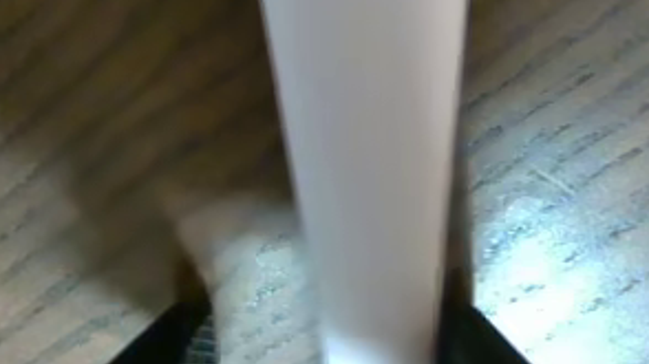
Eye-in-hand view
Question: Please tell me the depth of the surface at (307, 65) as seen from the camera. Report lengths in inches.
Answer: I'd estimate 2.9 inches.

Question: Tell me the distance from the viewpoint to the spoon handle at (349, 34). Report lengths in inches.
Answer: I'd say 2.8 inches.

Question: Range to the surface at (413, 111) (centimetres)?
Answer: I'd estimate 7.5 centimetres.

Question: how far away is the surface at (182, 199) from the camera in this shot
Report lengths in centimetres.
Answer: The camera is 8.6 centimetres from the surface at (182, 199).

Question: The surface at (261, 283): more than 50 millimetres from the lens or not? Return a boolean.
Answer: true

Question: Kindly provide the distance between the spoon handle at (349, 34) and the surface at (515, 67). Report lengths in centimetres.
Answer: Looks like 1.9 centimetres.

